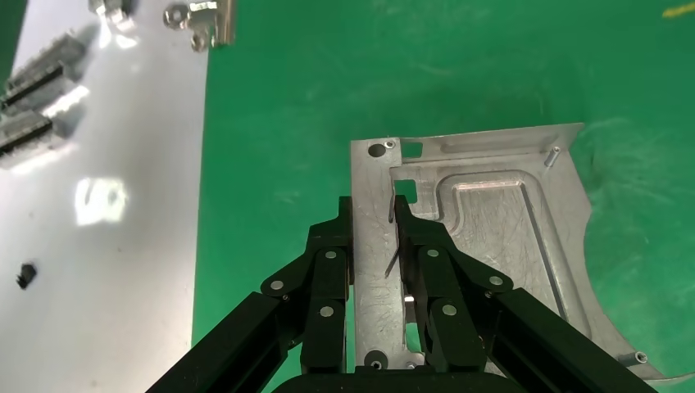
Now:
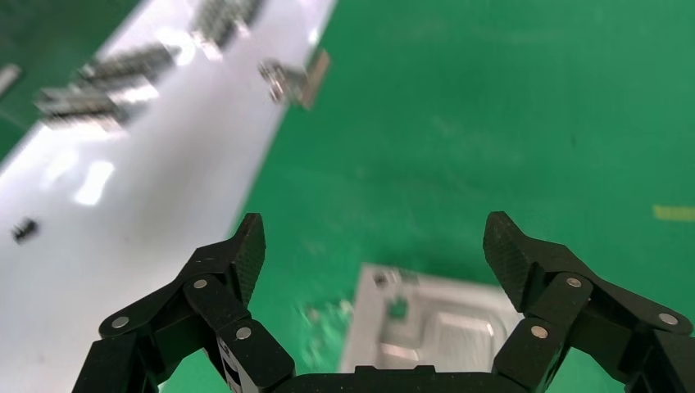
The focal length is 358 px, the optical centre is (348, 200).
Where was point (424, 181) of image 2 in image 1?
[382, 77]
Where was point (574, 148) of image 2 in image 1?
out of view
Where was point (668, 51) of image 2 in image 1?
out of view
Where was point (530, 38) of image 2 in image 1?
out of view
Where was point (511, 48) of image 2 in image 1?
out of view
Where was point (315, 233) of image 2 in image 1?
[285, 179]
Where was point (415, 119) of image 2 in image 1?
[350, 9]
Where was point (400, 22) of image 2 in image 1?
out of view
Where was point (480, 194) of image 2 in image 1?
[448, 69]
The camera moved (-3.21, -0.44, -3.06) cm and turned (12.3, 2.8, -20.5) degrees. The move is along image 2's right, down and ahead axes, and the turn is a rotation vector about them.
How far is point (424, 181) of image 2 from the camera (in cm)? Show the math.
In image 1: (382, 77)
Lens distortion: small
Without the rotation = (382, 77) rotated by (-12.3, -2.8, 20.5) degrees = (389, 172)
Shift in x = 389 - 424 = -35 px
Pixels from centre = 389 - 348 = 41 px
Depth = (focal length * move right - pixels from centre * move ahead) / shift = (358 * (-3.21) - 41 * (-3.06)) / (-35) = (-1149.18 - (-125.46)) / (-35) = -1023.72 / (-35) = 29.2 cm
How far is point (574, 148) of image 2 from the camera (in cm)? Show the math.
In image 1: out of view, so can't triangulate
Depth by eye: about 28.5 cm
